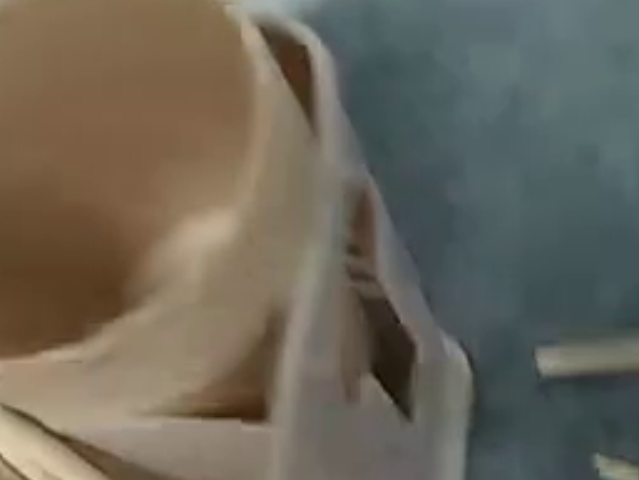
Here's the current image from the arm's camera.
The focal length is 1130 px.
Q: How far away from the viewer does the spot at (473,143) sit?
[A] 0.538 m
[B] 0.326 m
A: B
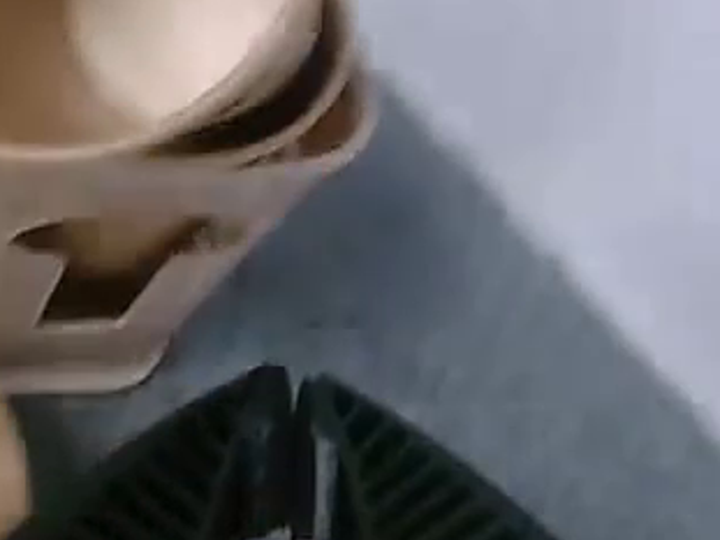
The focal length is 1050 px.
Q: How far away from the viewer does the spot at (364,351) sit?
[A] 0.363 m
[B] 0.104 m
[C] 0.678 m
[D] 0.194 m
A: A
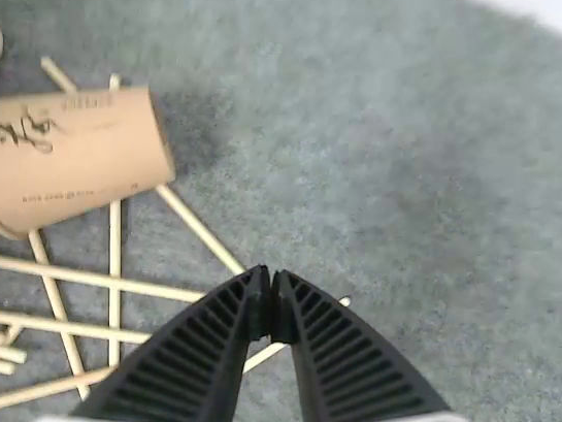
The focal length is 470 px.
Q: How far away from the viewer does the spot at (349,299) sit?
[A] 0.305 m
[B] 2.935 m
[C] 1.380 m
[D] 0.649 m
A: A
